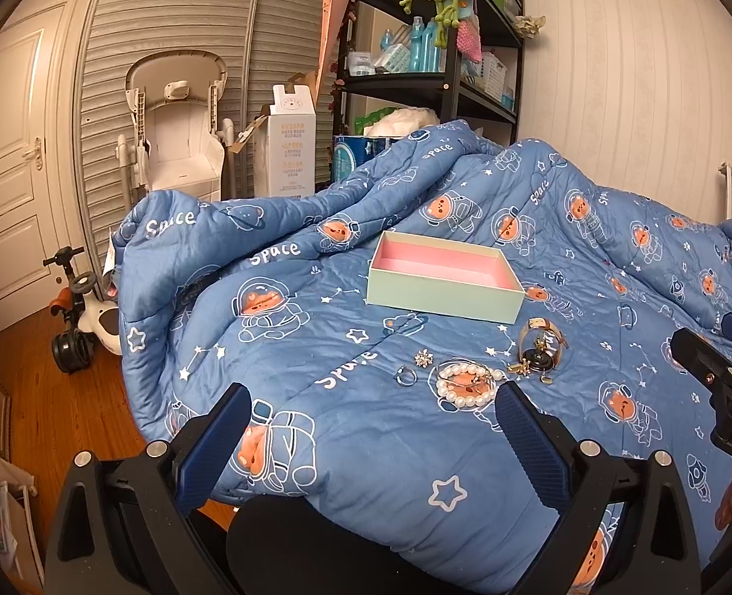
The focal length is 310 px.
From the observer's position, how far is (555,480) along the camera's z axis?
0.060 metres

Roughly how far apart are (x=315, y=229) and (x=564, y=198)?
1.709 ft

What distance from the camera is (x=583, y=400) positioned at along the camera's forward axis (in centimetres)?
25.0

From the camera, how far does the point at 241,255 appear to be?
391 mm

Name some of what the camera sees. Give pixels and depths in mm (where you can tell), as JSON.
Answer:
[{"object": "blue quilt", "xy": [353, 423], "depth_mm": 218}, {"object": "ring", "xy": [406, 376]}, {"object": "pearl bracelet", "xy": [467, 386]}]

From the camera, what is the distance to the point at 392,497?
0.171 metres

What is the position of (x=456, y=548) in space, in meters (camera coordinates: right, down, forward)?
(0.057, 0.162, 0.140)

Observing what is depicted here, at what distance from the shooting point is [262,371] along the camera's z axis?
0.846 ft

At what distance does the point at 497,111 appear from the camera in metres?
1.010

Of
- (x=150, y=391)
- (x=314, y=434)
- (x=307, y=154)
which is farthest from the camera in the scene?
(x=307, y=154)

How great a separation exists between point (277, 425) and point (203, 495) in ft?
0.519

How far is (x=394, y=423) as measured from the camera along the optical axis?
0.724 ft

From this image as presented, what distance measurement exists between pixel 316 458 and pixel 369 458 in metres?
0.038

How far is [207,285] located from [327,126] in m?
1.734

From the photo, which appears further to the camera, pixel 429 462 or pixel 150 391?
pixel 150 391

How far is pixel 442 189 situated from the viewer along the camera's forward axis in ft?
1.988

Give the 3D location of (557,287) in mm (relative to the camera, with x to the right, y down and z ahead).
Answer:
(347, -18, 475)

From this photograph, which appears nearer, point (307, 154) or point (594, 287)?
point (594, 287)
